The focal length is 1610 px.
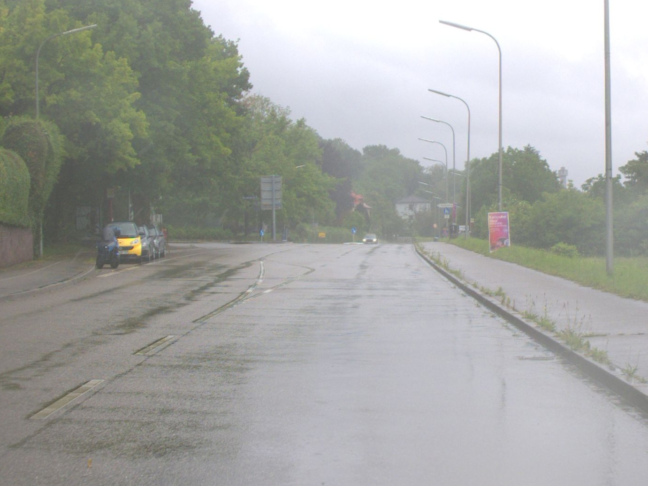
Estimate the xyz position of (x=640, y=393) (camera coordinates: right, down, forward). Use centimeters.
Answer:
(272, 129, 1374)

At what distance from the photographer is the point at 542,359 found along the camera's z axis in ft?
59.1

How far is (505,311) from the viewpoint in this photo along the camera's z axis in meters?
27.3

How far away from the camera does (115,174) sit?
78.4 metres

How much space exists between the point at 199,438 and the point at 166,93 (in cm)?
6380

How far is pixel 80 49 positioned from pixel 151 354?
4654cm

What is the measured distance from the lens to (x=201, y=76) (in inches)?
2888

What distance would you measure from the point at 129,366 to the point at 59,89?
4780cm

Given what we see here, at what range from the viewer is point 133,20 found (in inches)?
2777

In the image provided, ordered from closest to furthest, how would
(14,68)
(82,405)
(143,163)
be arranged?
1. (82,405)
2. (14,68)
3. (143,163)

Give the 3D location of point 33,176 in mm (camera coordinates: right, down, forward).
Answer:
(-9154, -2100, 50944)

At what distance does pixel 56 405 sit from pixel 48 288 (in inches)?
790

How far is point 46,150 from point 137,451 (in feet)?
152

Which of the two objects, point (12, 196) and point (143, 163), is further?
point (143, 163)

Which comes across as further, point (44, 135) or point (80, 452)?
point (44, 135)

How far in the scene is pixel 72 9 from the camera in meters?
69.5

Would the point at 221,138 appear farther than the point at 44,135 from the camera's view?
Yes

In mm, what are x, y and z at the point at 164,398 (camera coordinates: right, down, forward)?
(-1334, 1295, 13473)

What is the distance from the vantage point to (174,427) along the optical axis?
11.7 m

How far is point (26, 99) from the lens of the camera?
206ft

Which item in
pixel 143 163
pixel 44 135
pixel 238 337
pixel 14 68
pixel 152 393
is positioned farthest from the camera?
pixel 143 163

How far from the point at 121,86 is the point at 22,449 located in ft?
178

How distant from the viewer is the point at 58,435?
1132cm
